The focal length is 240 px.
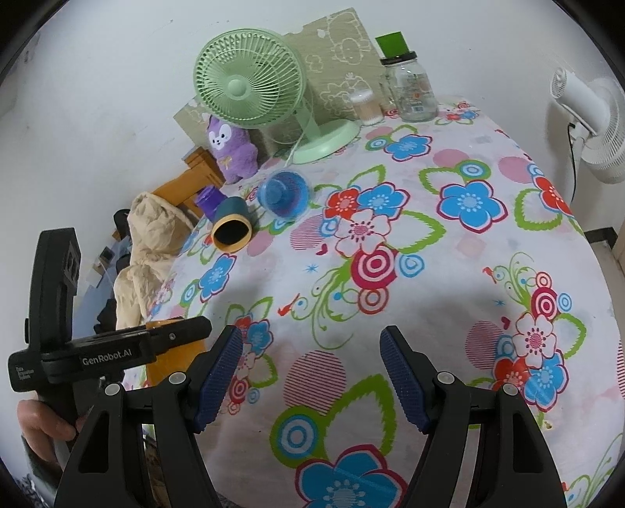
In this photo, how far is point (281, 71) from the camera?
11.51 inches

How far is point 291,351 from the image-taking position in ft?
0.717

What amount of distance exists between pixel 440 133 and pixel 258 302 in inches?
15.37

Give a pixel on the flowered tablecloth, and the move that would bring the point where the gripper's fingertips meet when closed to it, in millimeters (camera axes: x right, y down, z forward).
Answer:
(391, 274), offset (74, -30, 87)

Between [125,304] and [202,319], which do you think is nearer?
[202,319]

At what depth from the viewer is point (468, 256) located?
182mm

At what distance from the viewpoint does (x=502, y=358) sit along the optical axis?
0.121 m

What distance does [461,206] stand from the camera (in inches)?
8.50

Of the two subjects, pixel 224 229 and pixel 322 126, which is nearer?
pixel 224 229

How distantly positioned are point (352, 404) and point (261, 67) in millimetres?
457

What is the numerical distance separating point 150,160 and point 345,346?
93.1 cm

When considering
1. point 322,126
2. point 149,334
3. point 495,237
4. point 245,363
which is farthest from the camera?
point 322,126

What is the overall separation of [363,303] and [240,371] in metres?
0.147

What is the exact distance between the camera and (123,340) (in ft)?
0.335

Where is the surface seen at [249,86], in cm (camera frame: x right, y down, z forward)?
(-10.3, -30.3, 31.1)

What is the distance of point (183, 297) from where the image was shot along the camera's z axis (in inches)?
15.44

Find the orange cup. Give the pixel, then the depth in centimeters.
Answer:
(172, 354), 15.1 centimeters

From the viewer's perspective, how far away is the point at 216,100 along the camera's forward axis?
35.0 centimetres

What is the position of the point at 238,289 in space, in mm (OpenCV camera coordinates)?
(-98, 30, 319)
